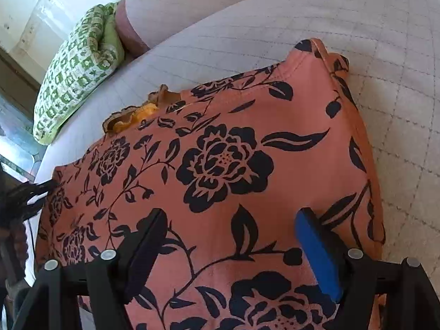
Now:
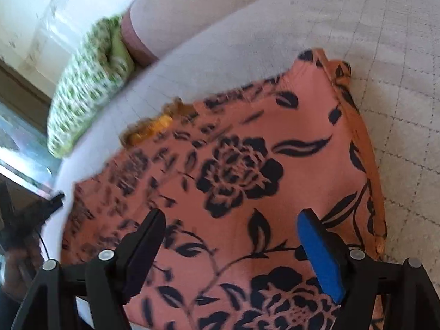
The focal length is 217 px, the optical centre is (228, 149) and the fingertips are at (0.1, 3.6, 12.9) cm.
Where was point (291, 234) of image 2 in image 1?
[282, 235]
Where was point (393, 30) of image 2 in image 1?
[393, 31]
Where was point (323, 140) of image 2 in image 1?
[320, 134]
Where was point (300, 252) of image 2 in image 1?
[291, 256]
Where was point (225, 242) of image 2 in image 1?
[205, 239]
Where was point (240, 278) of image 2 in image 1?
[220, 282]
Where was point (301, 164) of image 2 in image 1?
[294, 158]
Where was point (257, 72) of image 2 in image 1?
[249, 64]
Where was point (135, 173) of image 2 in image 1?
[115, 161]
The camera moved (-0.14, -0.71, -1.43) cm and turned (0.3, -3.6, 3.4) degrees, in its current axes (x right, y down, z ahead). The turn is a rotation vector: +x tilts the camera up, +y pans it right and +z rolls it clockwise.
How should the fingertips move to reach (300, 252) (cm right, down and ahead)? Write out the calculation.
Match in image 1: (291, 256)
Lens distortion: too large to triangulate
Depth by eye: about 11.1 cm
Right of the camera: about 4.2 cm
Down from the camera: about 6.0 cm
Offset = (right, down, depth) - fingertips = (4.2, 6.0, 11.1) - (0.1, 3.6, 12.9) = (4.1, 2.4, -1.8) cm
Between the fingers? maybe
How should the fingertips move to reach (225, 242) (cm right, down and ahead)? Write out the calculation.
Match in image 1: (205, 239)
Lens distortion: small
Without the rotation = (205, 239) rotated by (-0.3, 3.6, -3.4) degrees = (224, 241)
Shift in x = 224 - 225 = -1 px, too small to triangulate
Depth by eye: about 13.4 cm
Right of the camera: about -0.2 cm
Down from the camera: about 6.1 cm
Offset = (right, down, depth) - fingertips = (-0.2, 6.1, 13.4) - (0.1, 3.6, 12.9) = (-0.3, 2.5, 0.5) cm
Between the fingers? no
